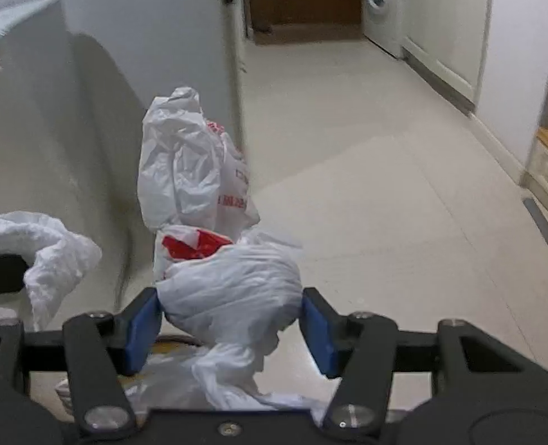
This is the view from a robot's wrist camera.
Estimate how far from the lens the point at (501, 37) is.
Options: 0.62 meters | 1.36 meters | 2.02 meters | 0.92 meters
Answer: 1.36 meters
Which of the point at (315, 133) and the point at (141, 340) is at the front, depth-wise?
Options: the point at (315, 133) | the point at (141, 340)
Answer: the point at (141, 340)
Out of the point at (477, 101) and the point at (383, 238), which one is the farther away?
Options: the point at (383, 238) | the point at (477, 101)
Answer: the point at (477, 101)
Depth reading at the point at (543, 210)?
Options: 2.28 meters | 0.73 meters | 4.02 meters | 1.29 meters
Answer: 1.29 meters
How far away does the point at (282, 173) sit from the point where this was shot?
Options: 2.49 meters | 1.52 meters
Answer: 1.52 meters
